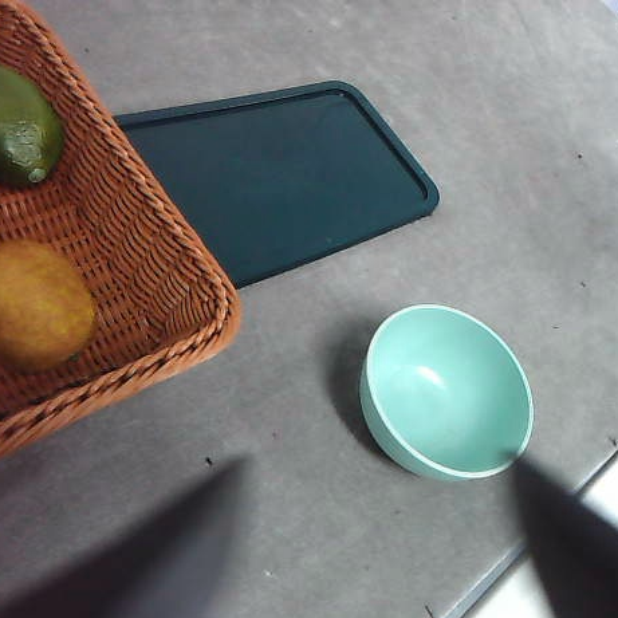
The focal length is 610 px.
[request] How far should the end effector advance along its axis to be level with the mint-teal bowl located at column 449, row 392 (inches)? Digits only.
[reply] 11.6
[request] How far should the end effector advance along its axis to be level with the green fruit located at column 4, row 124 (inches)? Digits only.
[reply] 10.3
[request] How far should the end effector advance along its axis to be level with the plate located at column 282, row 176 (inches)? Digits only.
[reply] 15.8
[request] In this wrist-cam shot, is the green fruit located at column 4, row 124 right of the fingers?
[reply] No
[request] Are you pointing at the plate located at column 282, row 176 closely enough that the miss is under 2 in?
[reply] No
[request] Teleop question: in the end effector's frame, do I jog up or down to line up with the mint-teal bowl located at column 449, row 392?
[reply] down
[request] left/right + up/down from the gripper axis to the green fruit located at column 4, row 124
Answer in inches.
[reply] left: 8.5, then up: 2.2
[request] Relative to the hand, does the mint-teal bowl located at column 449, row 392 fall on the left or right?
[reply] right
